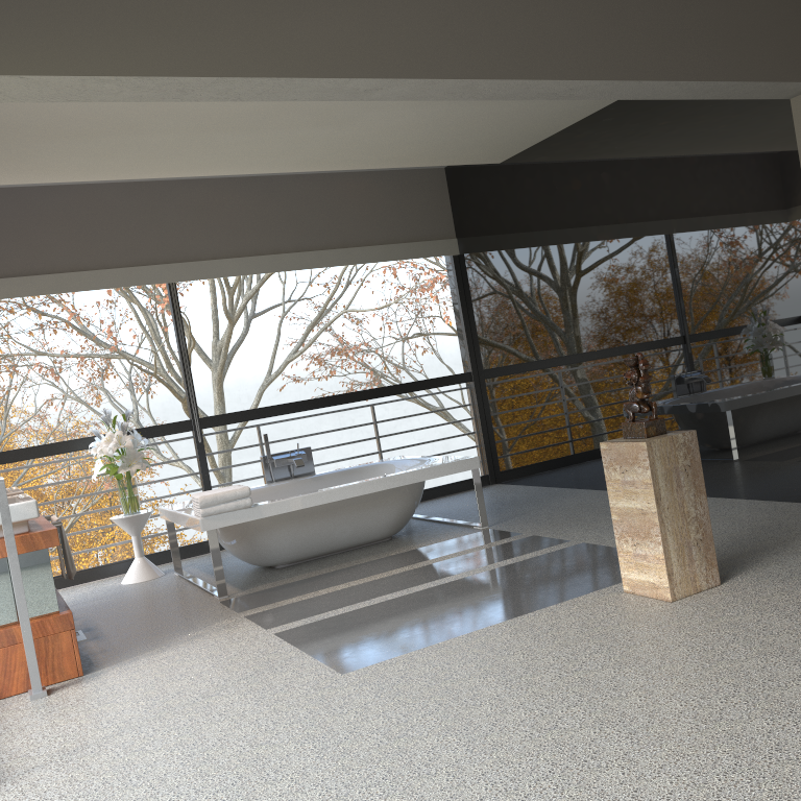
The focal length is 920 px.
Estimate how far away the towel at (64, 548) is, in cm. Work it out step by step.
Edge pixels: (54, 515), (71, 581)
Actual span ~ 38.5 cm
Span in the image = sqrt((71 - 54)**2 + (581 - 515)**2) = 68 px
Depth = focal length * actual span / span in the image = 920 * 38.5 / 68 = 520.9 cm
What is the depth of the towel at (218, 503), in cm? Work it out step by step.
Edge pixels: (192, 505), (251, 492)
Actual span ~ 37.4 cm
Span in the image = sqrt((251 - 192)**2 + (505 - 492)**2) = 60 px
Depth = focal length * actual span / span in the image = 920 * 37.4 / 60 = 573.5 cm
